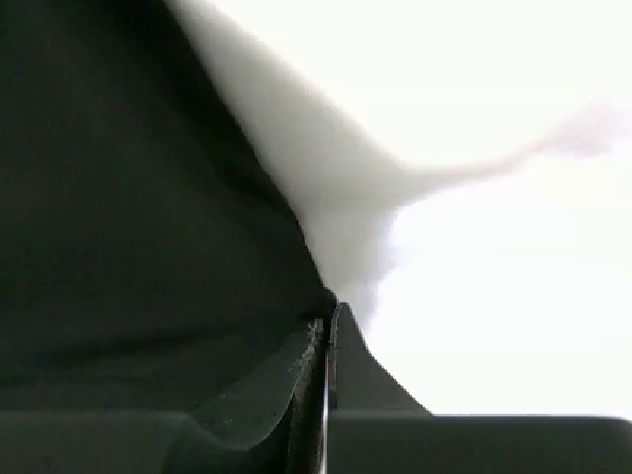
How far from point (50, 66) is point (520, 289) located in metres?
0.146

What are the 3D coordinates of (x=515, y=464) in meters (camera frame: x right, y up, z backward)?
(0.011, -0.013, -0.031)

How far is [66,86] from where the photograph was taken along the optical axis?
161 millimetres

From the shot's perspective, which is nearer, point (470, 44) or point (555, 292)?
point (470, 44)

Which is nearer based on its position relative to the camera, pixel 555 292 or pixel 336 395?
pixel 336 395

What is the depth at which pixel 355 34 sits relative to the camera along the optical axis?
13.6cm

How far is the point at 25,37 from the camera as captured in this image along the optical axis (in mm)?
158

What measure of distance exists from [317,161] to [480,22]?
5.8 centimetres

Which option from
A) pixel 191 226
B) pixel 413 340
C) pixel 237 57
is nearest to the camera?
pixel 237 57

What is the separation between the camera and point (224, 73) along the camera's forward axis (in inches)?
6.15

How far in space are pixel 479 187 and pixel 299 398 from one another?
86 mm

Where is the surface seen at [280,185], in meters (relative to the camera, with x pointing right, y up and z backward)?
(-0.010, 0.015, -0.173)

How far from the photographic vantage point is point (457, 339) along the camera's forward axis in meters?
0.186

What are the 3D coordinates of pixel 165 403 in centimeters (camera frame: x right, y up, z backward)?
(-5.1, -5.7, -19.8)

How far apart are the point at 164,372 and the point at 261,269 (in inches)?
2.12

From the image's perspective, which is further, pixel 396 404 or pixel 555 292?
pixel 555 292

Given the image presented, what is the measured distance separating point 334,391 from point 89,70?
118 millimetres

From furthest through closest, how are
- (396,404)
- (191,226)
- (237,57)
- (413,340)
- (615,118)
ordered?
(413,340), (191,226), (237,57), (615,118), (396,404)

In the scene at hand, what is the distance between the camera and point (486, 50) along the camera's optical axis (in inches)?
5.04

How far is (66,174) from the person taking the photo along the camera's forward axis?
17.3cm

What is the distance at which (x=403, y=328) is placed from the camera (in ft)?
0.628

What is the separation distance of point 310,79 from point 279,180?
35mm

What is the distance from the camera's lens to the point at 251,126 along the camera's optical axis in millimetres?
163
